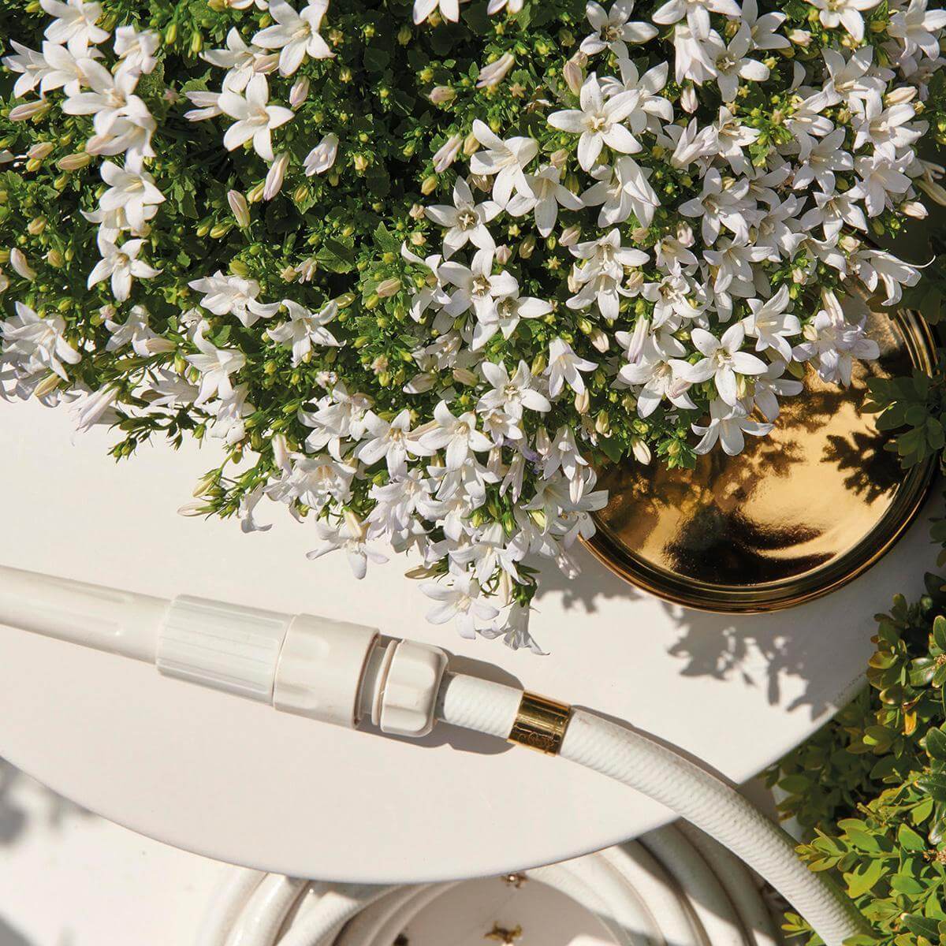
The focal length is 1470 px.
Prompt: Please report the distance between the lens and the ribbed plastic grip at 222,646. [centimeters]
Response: I'd say 59 cm.

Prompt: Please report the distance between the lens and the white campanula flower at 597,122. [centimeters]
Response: I'd say 43 cm.

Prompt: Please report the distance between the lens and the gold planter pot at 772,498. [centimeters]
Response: I'd say 60 cm.

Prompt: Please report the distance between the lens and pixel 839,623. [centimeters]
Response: I'd say 61 cm.

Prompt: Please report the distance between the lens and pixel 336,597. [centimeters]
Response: I'd say 62 cm.

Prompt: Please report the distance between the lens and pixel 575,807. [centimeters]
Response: I'd say 60 cm.

